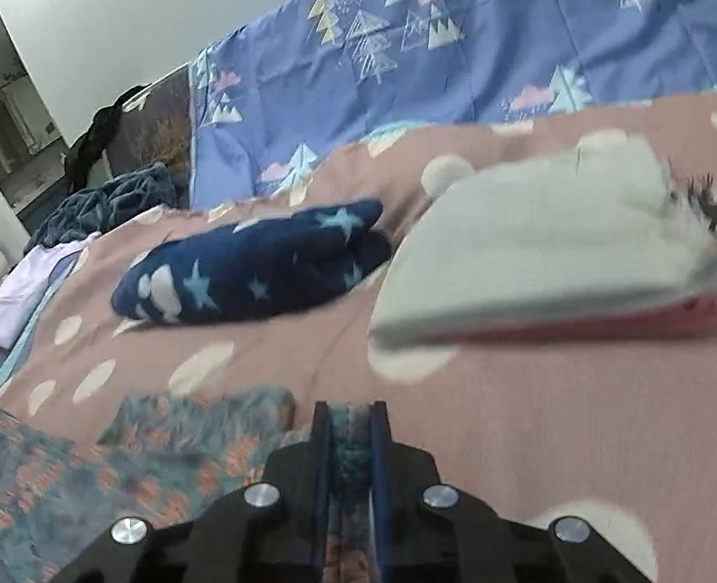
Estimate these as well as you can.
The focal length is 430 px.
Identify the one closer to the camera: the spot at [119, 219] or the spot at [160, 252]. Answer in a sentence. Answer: Of the spot at [160, 252] and the spot at [119, 219], the one nearer the lens is the spot at [160, 252].
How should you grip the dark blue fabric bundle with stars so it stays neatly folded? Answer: Gently, holding all layers together
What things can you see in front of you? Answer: A pink bedspread with white spots, a folded dark blue cloth with stars, a folded pale cloth, a floral fabric in the gripper, a blue sheet with tree patterns and some piled clothes or fabrics.
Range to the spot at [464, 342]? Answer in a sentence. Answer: In this image, the depth of the spot at [464, 342] is roughly 24.8 cm.
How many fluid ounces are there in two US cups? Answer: There are 16 US fluid ounces in two US cups.
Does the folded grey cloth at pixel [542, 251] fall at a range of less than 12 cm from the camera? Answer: Nope
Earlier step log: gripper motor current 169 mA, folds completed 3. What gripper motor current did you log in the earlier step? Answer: 169 mA
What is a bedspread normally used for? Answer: Covering a bed
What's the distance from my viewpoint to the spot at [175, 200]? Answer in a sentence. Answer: From the look of it, the spot at [175, 200] is 111.2 cm from the camera.
